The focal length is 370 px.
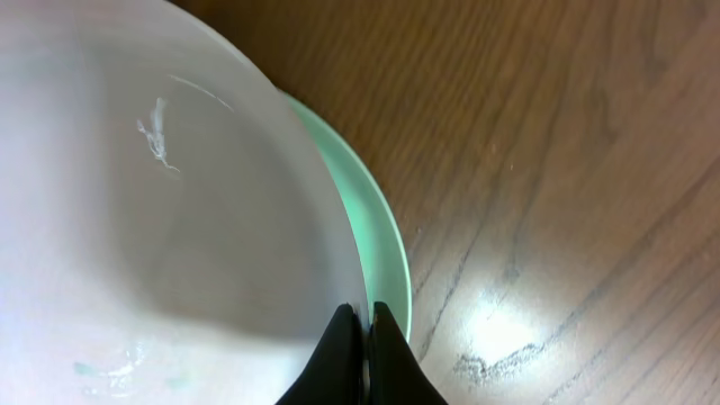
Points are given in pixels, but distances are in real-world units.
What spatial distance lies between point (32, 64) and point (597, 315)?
0.814ft

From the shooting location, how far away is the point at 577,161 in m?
0.166

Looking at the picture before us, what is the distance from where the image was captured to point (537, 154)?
6.49 inches

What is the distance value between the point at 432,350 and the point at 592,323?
7.9cm

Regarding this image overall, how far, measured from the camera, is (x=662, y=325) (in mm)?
177

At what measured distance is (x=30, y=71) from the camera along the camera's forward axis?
11.5cm

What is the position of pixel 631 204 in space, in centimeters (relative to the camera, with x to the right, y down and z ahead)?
(12.9, 0.2, 17.0)

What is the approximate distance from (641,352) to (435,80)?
167 mm

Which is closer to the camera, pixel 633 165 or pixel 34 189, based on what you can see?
pixel 34 189

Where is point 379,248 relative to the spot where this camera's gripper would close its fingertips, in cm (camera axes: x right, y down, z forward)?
(1.0, -1.5, 6.0)

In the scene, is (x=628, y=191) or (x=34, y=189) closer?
(x=34, y=189)

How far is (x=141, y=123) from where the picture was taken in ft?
0.410

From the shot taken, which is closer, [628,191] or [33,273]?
[33,273]

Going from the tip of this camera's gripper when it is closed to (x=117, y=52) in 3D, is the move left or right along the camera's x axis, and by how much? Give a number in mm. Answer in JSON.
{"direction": "left", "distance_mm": 77}

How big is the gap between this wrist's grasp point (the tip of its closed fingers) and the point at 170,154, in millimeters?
88

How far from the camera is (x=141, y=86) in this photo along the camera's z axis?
121 mm

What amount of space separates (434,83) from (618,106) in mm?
85

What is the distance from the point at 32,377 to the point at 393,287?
14.1 cm

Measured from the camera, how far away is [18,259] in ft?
0.427

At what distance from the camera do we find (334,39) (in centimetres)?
15.5

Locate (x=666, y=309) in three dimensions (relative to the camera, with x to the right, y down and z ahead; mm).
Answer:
(151, 53, 177)

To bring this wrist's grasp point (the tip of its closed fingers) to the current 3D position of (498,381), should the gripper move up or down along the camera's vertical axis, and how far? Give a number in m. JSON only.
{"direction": "down", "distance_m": 0.053}

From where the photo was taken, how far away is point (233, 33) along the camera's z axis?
15.2cm

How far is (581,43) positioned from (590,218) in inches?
3.11

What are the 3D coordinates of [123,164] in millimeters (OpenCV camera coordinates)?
(-83, -13, 129)
